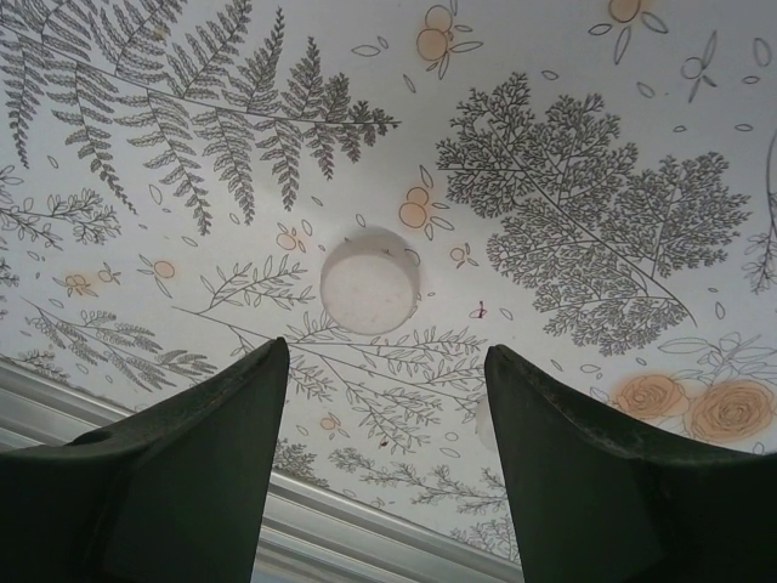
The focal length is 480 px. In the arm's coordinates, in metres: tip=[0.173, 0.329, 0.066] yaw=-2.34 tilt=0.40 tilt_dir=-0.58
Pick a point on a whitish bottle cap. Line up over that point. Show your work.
Whitish bottle cap: pixel (370, 290)
Spot straight below the gripper: (395, 289)
Gap right in the picture: about -0.009 m
Gap up in the picture: about -0.001 m
Picture right, in the arm's axes = (cos(yaw), sin(yaw)) = (cos(-2.34), sin(-2.34)) = (-0.696, -0.718)
Picture up, in the arm's axes = (-sin(yaw), cos(yaw)) = (0.718, -0.696)
Move = gap right * picture right + gap up * picture up = -0.009 * (-0.696, -0.718) + (-0.001) * (0.718, -0.696) = (0.006, 0.007) m
Target = tip + move = (0.173, 0.329) + (0.006, 0.007) = (0.179, 0.336) m
Length of the move = sqrt(0.006^2 + 0.007^2) = 0.009 m
Already lined up (within 0.02 m)? 0.009 < 0.02, so yes
